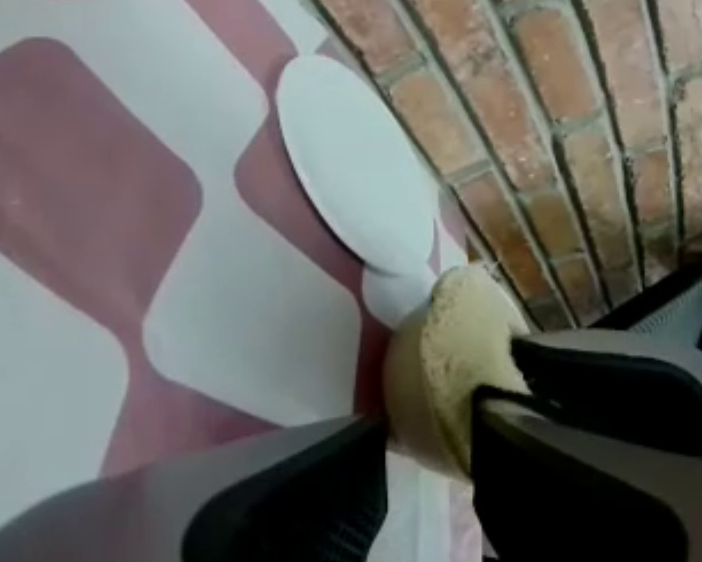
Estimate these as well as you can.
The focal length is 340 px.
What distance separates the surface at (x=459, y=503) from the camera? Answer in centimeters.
Estimated at 19.5 centimeters.
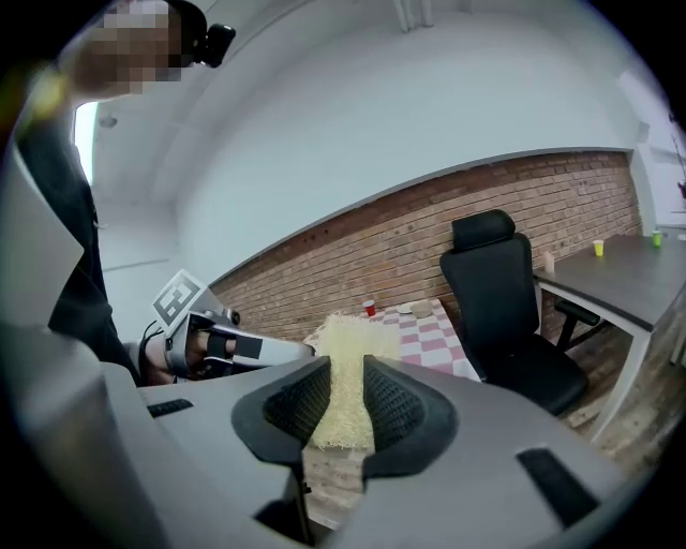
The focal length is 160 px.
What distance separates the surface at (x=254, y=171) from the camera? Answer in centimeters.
Estimated at 117.8 centimeters.
